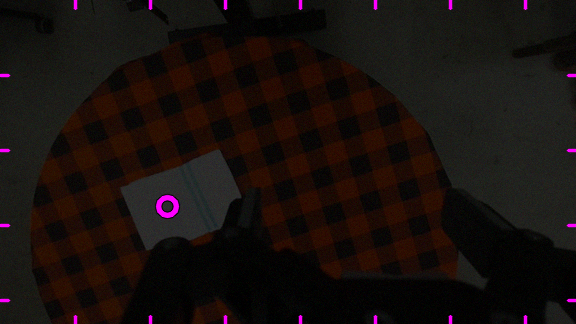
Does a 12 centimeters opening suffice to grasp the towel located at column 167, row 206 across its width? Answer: No.
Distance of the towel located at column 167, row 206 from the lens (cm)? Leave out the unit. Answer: 69.2
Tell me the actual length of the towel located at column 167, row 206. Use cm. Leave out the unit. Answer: 23.0
